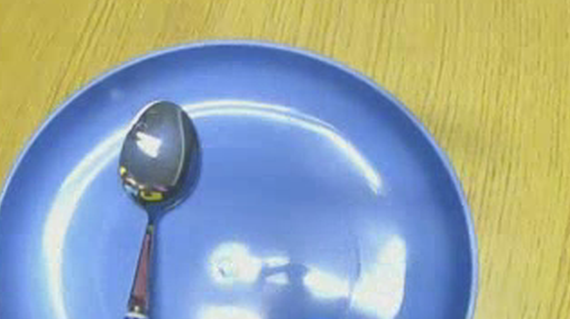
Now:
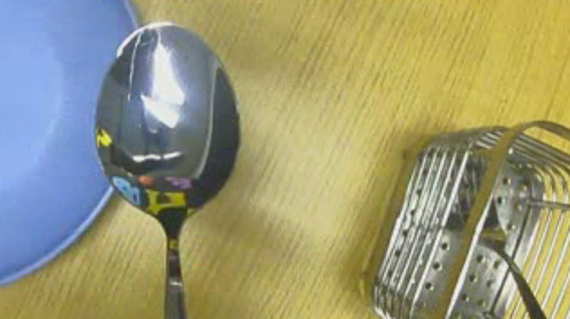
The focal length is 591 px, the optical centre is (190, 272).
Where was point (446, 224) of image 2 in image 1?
out of view
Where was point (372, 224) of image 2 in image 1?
out of view
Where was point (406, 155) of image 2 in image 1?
out of view
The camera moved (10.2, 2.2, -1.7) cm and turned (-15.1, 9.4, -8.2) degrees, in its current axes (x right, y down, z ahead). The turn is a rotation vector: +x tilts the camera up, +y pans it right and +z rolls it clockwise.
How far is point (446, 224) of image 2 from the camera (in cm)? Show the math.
Match in image 1: out of view, so can't triangulate
Estimated depth ≈ 25.9 cm
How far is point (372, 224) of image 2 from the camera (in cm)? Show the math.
Match in image 1: out of view, so can't triangulate
Estimated depth ≈ 27.8 cm
